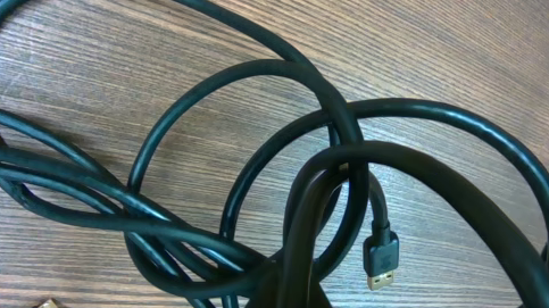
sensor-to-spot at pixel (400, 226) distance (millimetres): 252
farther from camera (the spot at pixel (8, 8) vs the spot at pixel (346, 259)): spot at pixel (346, 259)
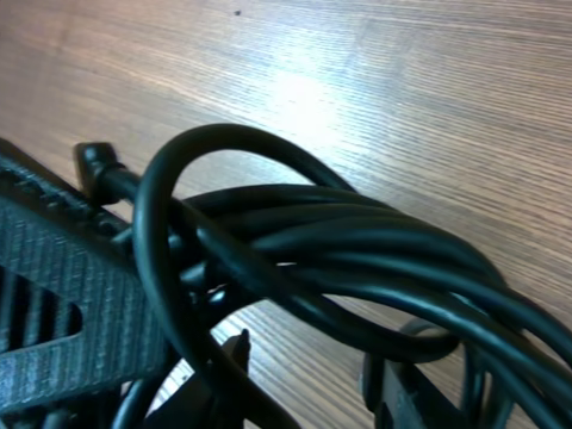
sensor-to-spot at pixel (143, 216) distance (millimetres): 65
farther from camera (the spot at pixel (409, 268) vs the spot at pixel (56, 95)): spot at pixel (56, 95)
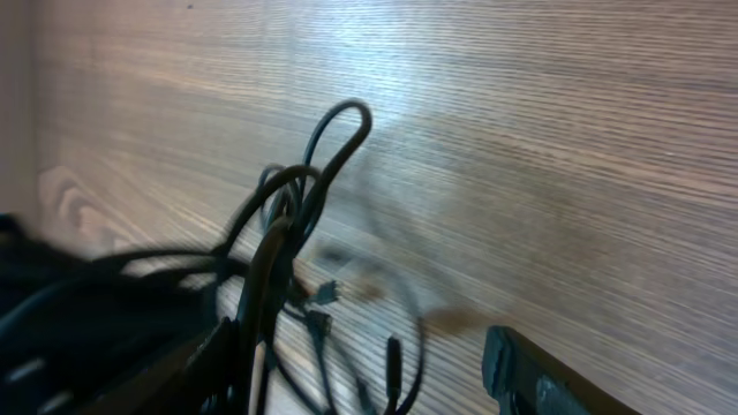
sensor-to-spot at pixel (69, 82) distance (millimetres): 594
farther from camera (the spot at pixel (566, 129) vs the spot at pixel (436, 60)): spot at pixel (436, 60)
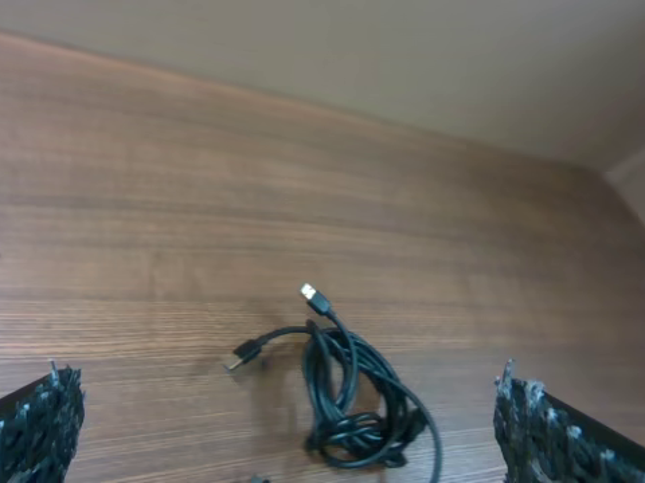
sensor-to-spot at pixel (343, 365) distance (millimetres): 385
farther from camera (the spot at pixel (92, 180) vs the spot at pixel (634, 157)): spot at pixel (634, 157)
